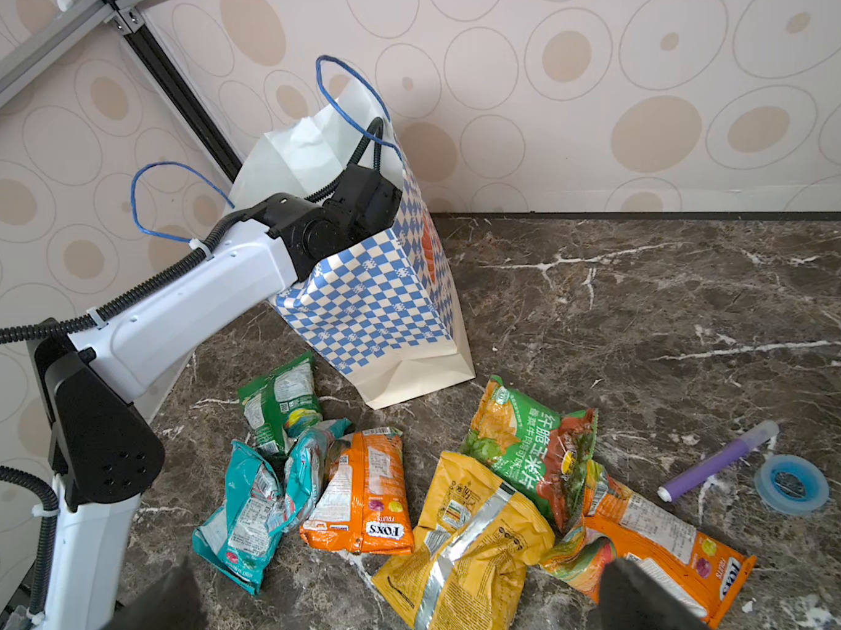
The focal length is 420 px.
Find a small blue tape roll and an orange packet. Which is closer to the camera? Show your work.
Small blue tape roll: pixel (783, 464), depth ≈ 39.7 cm
Orange packet: pixel (360, 520), depth ≈ 47.3 cm
Comparison: 39.7 < 47.3
Answer: small blue tape roll
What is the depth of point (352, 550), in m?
0.48
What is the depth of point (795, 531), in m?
0.38
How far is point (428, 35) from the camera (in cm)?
55.8
